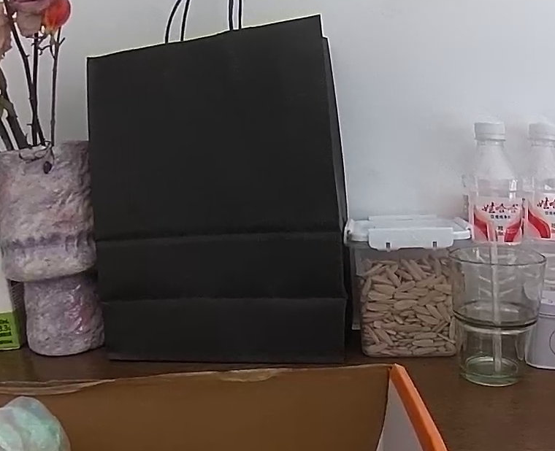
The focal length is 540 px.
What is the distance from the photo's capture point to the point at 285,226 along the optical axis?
1.652ft

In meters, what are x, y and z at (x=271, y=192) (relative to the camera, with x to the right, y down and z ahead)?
(-0.005, -0.031, 0.503)

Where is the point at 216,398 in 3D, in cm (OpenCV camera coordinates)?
(-3.6, 10.3, 31.2)

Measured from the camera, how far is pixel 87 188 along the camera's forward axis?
1.906ft

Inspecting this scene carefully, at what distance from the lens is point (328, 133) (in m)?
0.48

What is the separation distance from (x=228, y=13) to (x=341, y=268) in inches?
12.57

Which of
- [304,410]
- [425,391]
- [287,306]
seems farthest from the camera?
[287,306]

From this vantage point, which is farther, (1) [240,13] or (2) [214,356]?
(1) [240,13]

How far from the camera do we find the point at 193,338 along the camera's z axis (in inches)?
20.98

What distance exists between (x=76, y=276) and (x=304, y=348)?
0.27 m

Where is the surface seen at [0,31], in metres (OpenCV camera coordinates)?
(-0.263, -0.206, 0.465)

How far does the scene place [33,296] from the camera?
1.894ft

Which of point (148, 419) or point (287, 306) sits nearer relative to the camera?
point (148, 419)

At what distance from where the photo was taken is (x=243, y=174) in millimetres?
509

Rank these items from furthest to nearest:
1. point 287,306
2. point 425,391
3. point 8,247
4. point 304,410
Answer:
point 8,247 → point 287,306 → point 425,391 → point 304,410

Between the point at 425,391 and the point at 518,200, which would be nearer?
the point at 425,391

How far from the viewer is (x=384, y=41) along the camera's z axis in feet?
1.89

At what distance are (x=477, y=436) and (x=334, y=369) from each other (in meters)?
0.13

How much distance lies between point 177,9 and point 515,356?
0.52 metres

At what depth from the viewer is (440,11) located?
1.835 feet

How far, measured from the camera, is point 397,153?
1.928ft

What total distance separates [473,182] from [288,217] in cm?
19.6

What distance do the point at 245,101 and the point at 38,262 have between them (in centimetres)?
27.7
